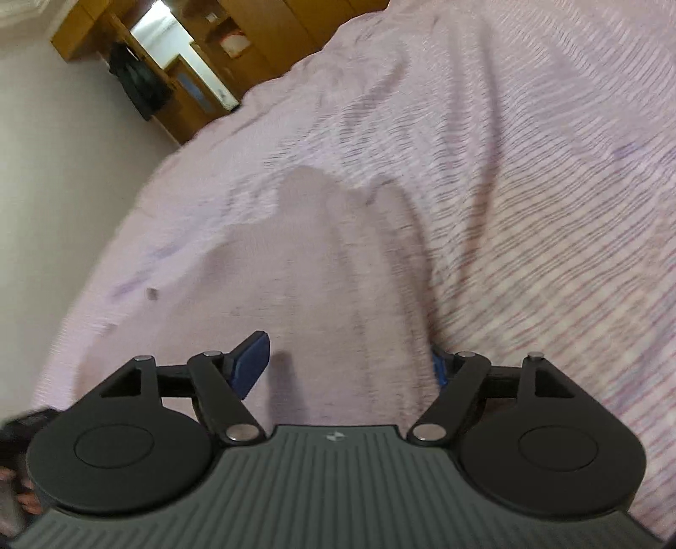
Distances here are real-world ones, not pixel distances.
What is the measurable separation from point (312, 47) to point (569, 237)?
261.1 cm

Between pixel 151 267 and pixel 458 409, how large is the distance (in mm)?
495

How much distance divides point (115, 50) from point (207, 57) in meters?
1.001

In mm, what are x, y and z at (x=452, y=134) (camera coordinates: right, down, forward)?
(94, -109, 227)

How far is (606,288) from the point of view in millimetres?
100

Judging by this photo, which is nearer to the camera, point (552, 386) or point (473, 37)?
point (552, 386)

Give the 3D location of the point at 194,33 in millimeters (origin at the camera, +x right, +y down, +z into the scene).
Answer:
(-1389, -2317, 2211)

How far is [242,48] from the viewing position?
6.911 ft

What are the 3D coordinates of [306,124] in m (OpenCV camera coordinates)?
(-0.044, -0.218, 0.440)

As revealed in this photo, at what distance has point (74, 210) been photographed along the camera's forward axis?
164.6cm

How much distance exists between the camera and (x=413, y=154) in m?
0.241

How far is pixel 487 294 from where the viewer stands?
14.7 centimetres

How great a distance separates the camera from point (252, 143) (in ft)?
1.873

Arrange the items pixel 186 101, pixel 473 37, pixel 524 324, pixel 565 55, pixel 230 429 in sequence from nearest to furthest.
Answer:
pixel 230 429 → pixel 524 324 → pixel 565 55 → pixel 473 37 → pixel 186 101

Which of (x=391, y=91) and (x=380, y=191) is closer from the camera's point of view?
(x=380, y=191)

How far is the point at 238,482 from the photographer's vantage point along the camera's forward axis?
4.5 cm

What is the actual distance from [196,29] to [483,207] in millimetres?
3388

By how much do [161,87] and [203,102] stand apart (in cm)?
50.5

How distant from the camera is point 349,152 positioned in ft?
0.973

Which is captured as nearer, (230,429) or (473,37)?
(230,429)

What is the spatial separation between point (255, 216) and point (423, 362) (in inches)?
10.12

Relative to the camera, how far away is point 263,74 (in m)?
2.272

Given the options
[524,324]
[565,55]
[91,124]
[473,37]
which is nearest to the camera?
[524,324]
